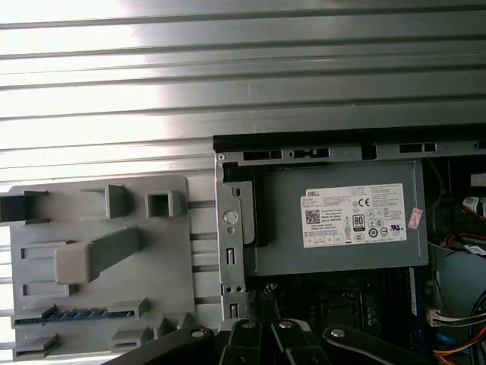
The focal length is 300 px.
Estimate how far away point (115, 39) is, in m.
0.380
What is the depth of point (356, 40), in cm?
38.6
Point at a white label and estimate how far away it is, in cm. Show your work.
Pixel: (351, 214)
Edges: (301, 219), (404, 211)
Size in the image = sqrt((404 - 301)**2 + (219 - 211)**2) = 103 px
Real size ~ 7.7 cm
Depth = focal length * real size / size in the image = 300 * 7.7 / 103 = 22.4 cm
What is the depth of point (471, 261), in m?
0.374
